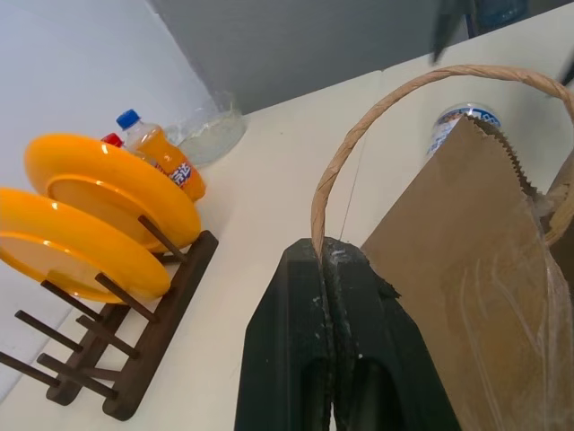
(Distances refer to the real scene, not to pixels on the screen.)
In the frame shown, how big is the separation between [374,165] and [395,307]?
0.354m

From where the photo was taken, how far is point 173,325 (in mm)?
354

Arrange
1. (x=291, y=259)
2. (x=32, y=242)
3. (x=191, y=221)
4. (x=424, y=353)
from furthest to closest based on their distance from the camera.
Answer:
1. (x=191, y=221)
2. (x=32, y=242)
3. (x=291, y=259)
4. (x=424, y=353)

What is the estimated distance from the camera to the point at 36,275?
387 mm

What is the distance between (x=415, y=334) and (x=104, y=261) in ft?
1.019

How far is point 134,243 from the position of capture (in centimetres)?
31.8

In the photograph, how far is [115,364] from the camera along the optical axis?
364 mm

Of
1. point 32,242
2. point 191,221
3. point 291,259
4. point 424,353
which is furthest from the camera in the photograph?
point 191,221

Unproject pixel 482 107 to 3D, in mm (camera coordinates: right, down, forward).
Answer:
(184, -104, 331)

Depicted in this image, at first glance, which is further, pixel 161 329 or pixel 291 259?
pixel 161 329

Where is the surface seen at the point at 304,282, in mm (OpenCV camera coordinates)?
(4, 13, 72)

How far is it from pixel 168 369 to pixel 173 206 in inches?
6.27

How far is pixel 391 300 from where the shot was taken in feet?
0.222

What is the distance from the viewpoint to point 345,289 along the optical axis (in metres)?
0.068

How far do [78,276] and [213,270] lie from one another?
0.136 metres

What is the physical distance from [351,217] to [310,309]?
30.0 centimetres

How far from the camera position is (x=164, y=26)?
0.757 metres

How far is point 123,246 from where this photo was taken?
1.019 ft

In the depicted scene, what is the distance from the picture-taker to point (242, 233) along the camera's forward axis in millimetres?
430

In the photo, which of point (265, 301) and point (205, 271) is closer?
point (265, 301)

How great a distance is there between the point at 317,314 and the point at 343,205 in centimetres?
32.1

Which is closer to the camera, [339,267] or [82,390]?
[339,267]

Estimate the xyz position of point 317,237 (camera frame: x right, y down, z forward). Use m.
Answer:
(0.008, 0.005, 0.091)
